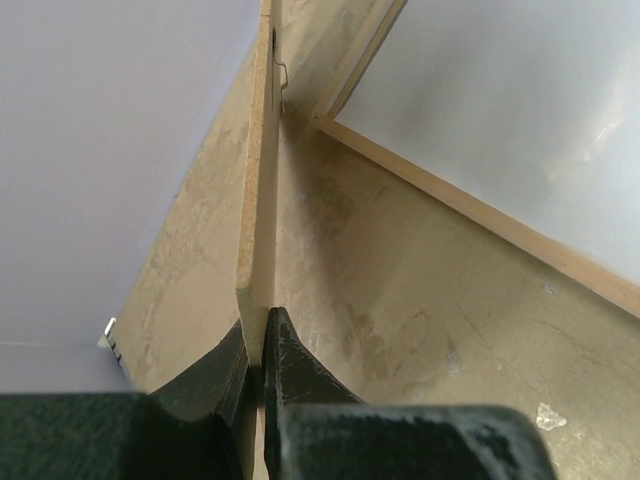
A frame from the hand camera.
The spot at pixel (54, 262) appears at a camera distance of 23 in.
From the camera's viewpoint, the closer of the spot at pixel (296, 28) and the spot at pixel (572, 56) is the spot at pixel (572, 56).
The nearer to the camera, of the spot at pixel (172, 353) and the spot at pixel (103, 279), is the spot at pixel (172, 353).
The spot at pixel (422, 191) lies at roughly 15 in from the camera.
The spot at pixel (322, 242) is at a depth of 17 in.
